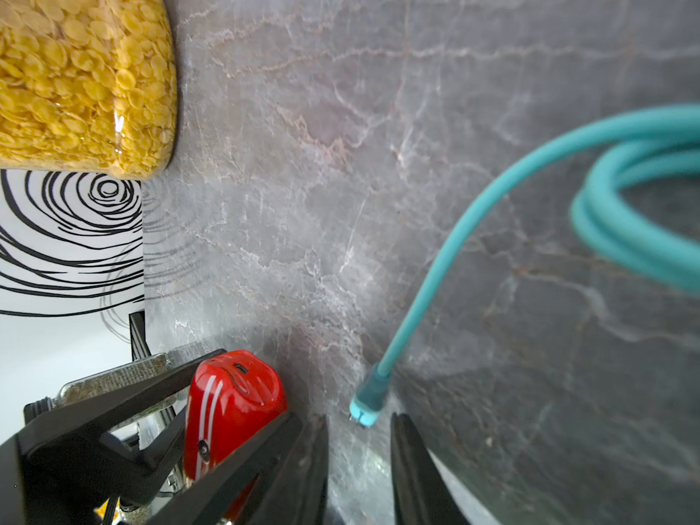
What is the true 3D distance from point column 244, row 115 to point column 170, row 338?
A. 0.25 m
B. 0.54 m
A
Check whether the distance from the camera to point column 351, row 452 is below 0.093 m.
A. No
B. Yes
A
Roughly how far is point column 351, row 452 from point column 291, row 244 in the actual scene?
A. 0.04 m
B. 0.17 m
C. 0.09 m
C
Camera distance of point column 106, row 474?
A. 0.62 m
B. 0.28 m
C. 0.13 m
C
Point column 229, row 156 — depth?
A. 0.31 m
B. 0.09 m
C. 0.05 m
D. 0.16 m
D
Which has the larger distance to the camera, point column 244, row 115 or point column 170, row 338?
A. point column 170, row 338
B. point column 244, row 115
A
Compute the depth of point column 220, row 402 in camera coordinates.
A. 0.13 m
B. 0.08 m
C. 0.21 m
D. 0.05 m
A
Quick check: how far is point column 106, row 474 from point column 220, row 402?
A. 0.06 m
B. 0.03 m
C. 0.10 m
A
